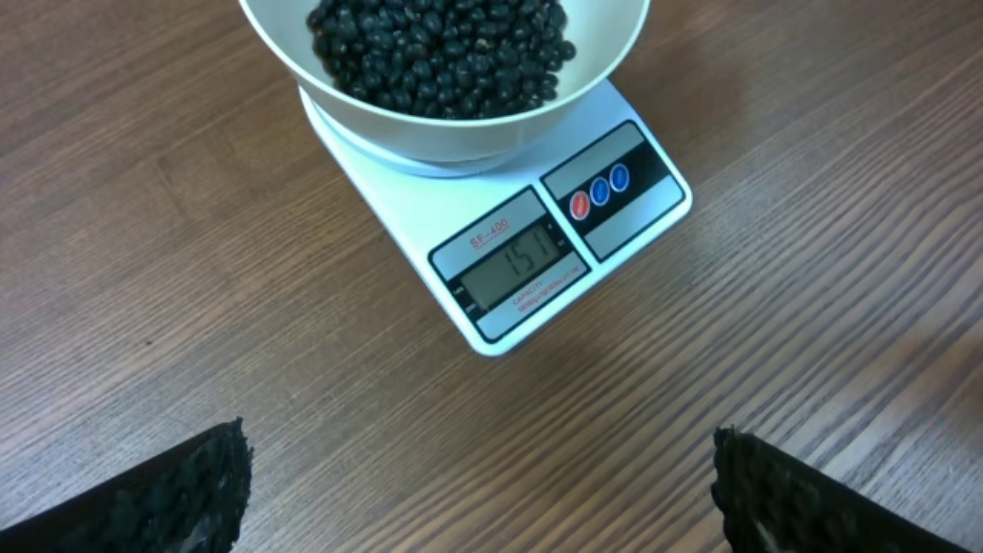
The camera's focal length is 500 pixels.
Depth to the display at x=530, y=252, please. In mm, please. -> 255 millimeters from the camera.
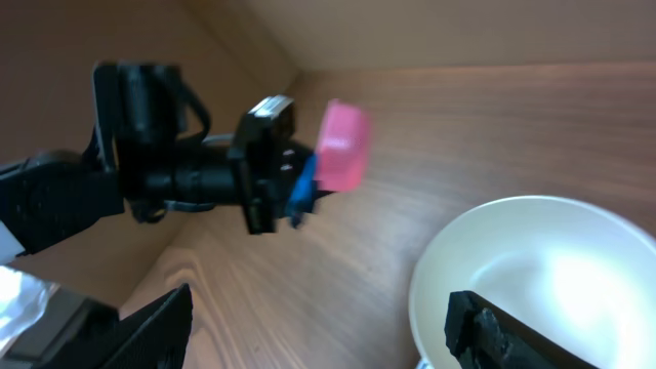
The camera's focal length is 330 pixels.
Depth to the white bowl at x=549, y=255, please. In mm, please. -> 279 millimeters from the camera.
